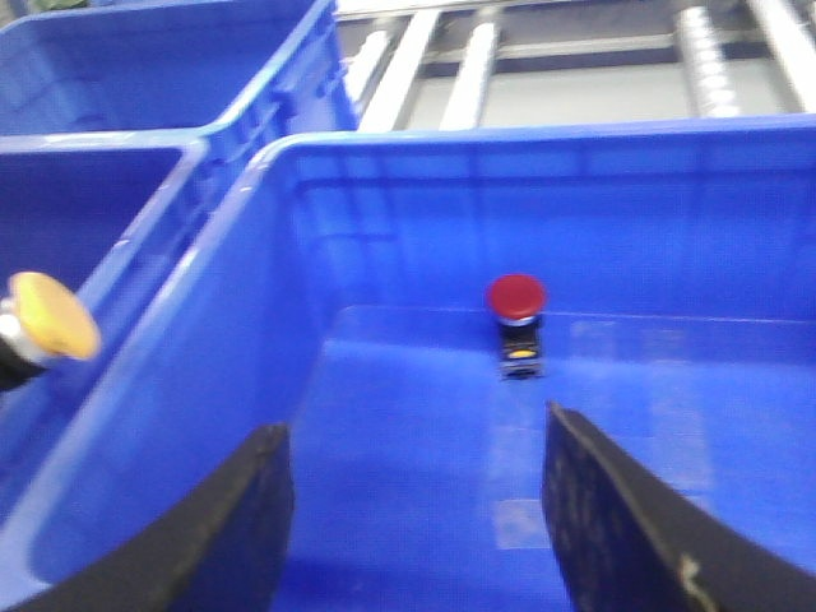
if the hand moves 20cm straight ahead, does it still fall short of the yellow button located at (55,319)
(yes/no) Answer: no
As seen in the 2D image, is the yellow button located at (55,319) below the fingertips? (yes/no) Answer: no
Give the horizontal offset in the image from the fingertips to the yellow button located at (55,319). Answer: 5.4in to the left
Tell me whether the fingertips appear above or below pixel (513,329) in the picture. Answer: below
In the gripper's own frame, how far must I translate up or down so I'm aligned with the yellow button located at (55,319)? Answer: 1.0in down
